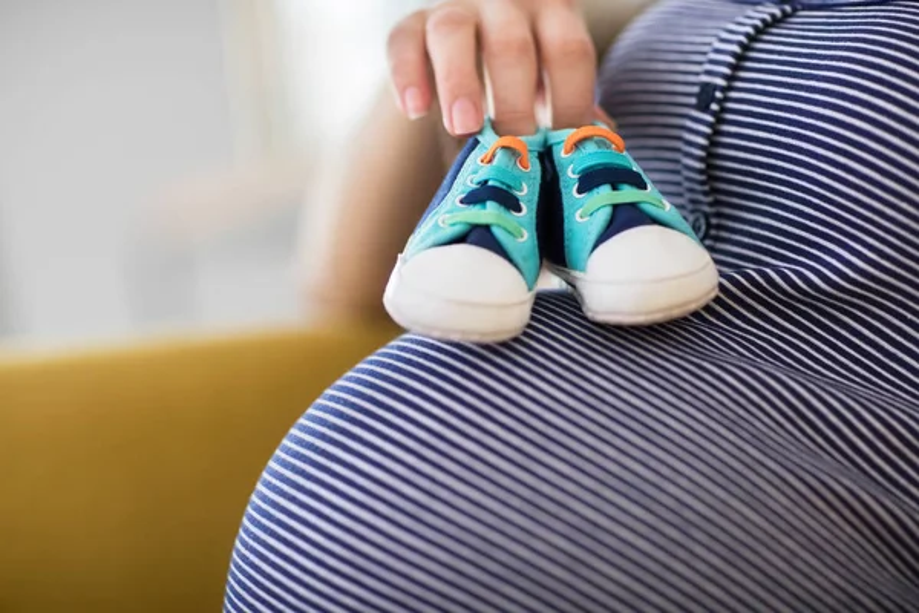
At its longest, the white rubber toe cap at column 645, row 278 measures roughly 53 mm.
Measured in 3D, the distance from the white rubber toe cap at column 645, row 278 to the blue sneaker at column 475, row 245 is 62 mm.
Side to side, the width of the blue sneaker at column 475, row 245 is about 46 mm.
